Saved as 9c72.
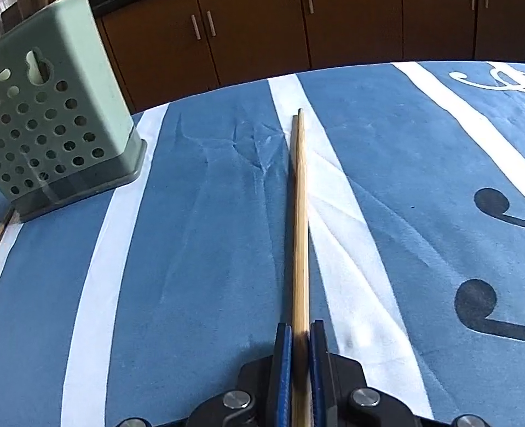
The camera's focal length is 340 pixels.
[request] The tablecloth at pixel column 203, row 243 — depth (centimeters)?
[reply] 17.8 centimetres
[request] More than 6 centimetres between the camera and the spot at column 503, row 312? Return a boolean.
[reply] true
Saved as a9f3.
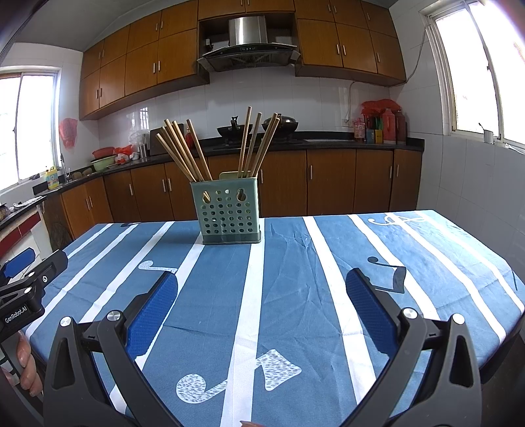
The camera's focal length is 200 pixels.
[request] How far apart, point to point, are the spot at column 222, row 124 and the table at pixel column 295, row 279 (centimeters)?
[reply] 195.9 centimetres
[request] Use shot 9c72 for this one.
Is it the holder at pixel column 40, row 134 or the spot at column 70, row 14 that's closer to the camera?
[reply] the spot at column 70, row 14
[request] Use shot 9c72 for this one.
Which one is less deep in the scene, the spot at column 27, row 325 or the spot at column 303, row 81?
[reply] the spot at column 27, row 325
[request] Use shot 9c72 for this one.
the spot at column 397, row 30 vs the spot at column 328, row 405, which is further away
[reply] the spot at column 397, row 30
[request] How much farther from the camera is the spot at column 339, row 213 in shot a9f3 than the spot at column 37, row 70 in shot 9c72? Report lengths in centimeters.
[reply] 148.1 centimetres
